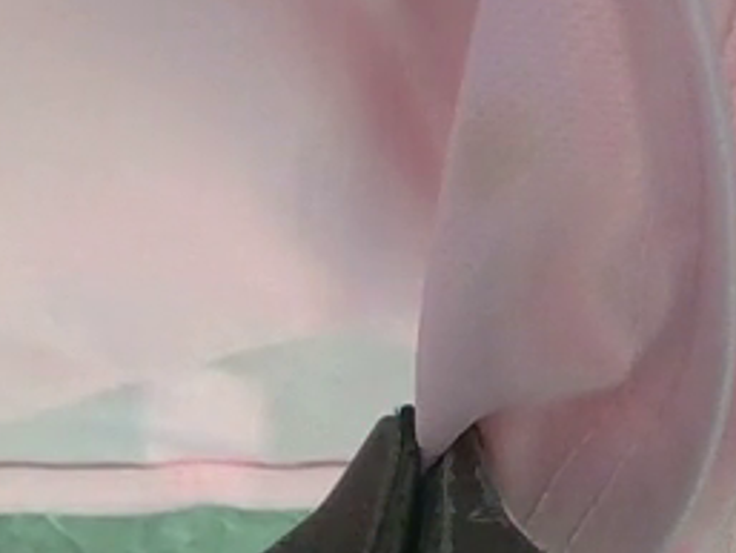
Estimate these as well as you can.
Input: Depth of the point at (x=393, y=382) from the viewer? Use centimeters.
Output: 22.3
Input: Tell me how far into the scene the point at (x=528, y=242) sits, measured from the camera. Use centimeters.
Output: 14.0
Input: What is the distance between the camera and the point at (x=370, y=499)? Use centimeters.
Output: 11.2
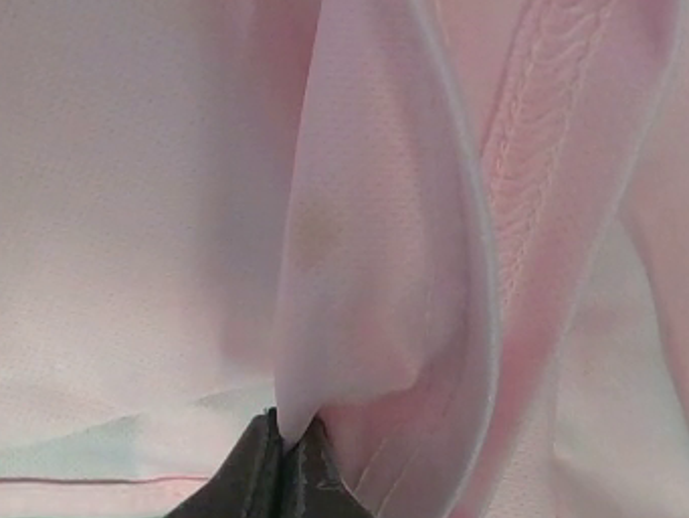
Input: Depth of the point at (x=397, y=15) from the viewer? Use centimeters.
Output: 13.7
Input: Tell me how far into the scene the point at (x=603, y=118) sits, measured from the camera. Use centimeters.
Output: 15.2
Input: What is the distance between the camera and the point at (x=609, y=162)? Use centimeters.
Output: 15.3
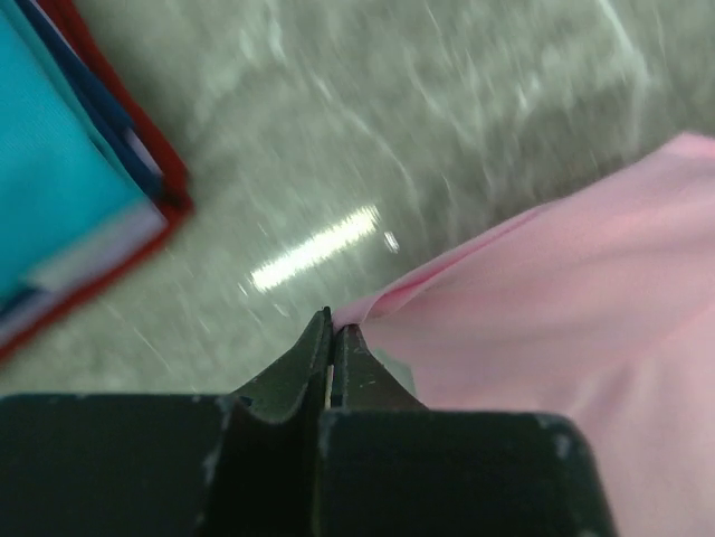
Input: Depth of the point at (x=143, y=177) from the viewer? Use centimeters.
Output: 18.4
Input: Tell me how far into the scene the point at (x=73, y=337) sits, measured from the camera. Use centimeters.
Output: 25.5
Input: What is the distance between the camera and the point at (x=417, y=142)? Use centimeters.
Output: 22.3
